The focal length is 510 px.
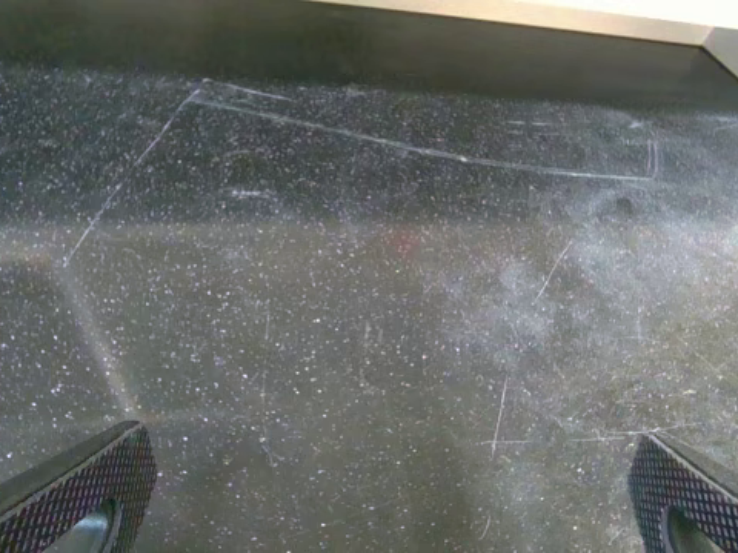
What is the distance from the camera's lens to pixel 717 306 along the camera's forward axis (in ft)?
0.773

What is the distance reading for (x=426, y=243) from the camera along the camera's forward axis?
23.2 centimetres

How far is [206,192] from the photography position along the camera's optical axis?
231mm

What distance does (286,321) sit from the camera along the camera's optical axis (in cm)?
19.4

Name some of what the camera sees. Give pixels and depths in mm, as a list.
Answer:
- tabletop [366, 309]: 204 mm

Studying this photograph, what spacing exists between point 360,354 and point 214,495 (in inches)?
2.69

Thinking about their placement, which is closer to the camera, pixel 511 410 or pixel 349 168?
pixel 511 410

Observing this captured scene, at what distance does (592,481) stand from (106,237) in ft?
0.677

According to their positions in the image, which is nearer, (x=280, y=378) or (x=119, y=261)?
(x=280, y=378)

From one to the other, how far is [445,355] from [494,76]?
22.9cm

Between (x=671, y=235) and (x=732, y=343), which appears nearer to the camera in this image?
(x=732, y=343)

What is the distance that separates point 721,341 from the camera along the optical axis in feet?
0.726

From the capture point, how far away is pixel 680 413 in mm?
194

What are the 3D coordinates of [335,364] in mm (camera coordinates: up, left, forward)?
(-33, 12, 186)

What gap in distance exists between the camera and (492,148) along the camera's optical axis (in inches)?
11.33

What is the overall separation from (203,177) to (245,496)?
145 millimetres

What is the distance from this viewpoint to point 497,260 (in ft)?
0.761

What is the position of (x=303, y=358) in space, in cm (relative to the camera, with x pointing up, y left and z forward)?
(-3.0, 2.4, 18.5)
